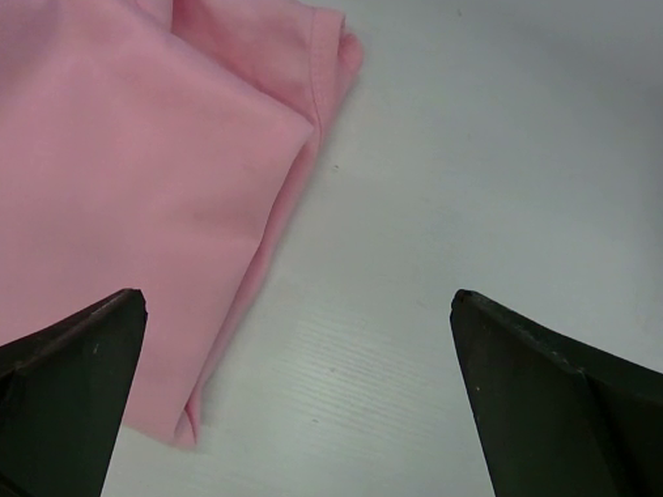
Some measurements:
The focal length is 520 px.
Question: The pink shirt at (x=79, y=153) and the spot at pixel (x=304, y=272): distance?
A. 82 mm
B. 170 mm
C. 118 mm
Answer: C

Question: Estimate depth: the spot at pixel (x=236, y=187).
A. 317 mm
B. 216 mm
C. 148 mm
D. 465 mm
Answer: B

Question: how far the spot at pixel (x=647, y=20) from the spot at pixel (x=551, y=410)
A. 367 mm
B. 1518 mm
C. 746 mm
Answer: A

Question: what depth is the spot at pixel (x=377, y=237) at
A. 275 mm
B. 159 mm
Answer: A

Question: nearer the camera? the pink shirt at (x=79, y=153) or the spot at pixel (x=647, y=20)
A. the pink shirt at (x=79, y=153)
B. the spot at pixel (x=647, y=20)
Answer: A

